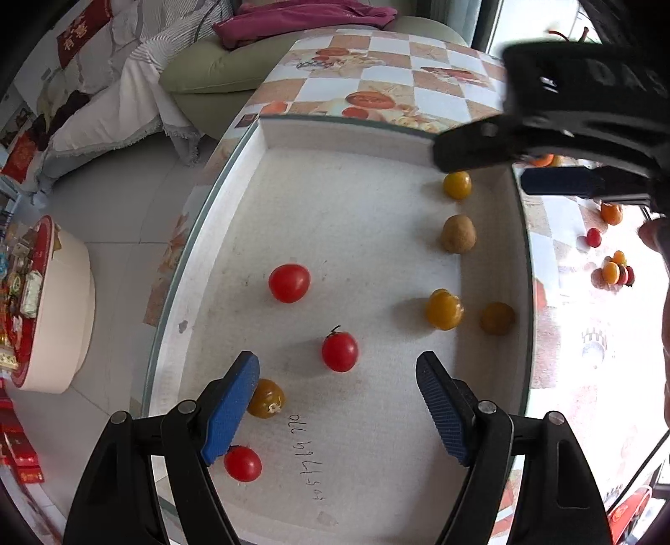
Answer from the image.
<question>From this vantage point, how far off is the point at [359, 426], in inches? A rough figure will do. Write numbers in words.</question>
<answer>five inches</answer>
<question>Where along the depth axis is the point at [369, 328], counting from the camera, in inches? A rough figure will do. Write numbers in words.</question>
<answer>six inches</answer>
<question>Which has the lower depth value, the point at [539, 414] or the point at [319, 79]?</question>
<answer>the point at [539, 414]</answer>
<question>So how far away from us is the point at [179, 330] in this picture, in inches? A rough figure will do. Write numbers in words.</question>
<answer>five inches</answer>
<question>Find the distance between the point at [391, 276] and the camera. Answer in inches. A rough figure will do. Write numbers in words.</question>
<answer>six inches</answer>
<question>What depth would a depth sensor at the camera report for the point at [212, 260], in inches? A rough figure will do. Write numbers in words.</question>
<answer>six inches</answer>
